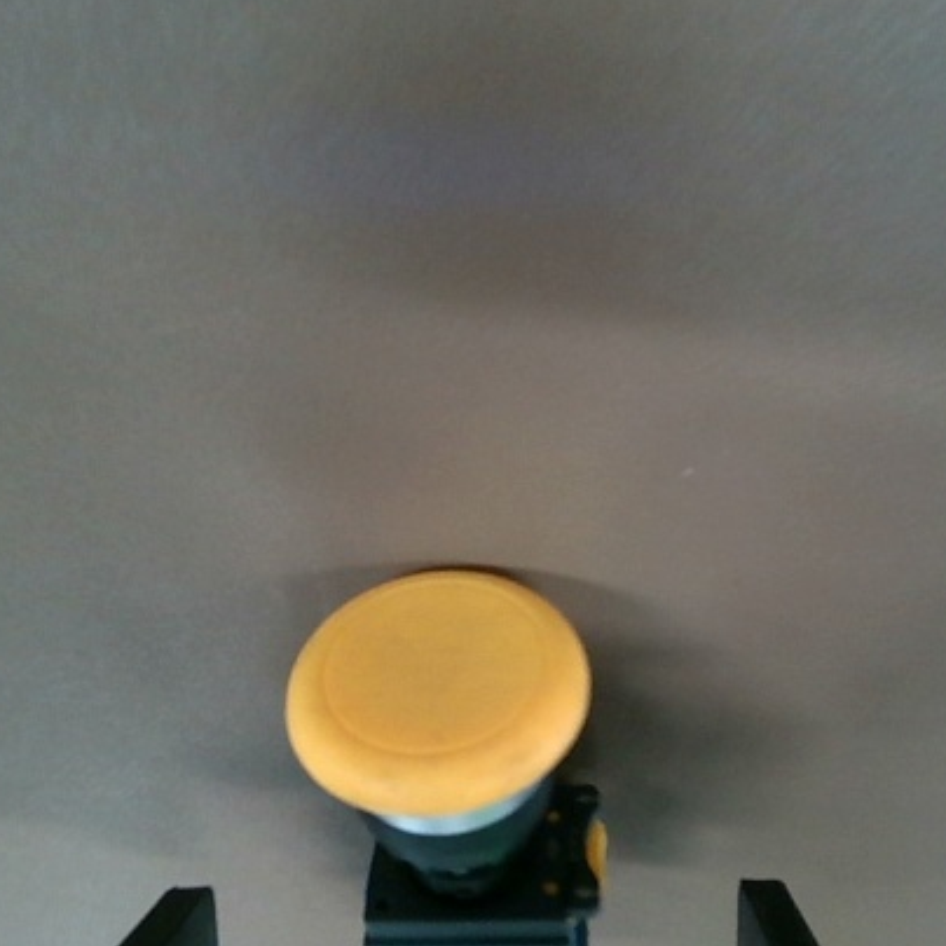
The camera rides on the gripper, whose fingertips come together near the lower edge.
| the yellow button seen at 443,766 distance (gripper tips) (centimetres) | 7 |
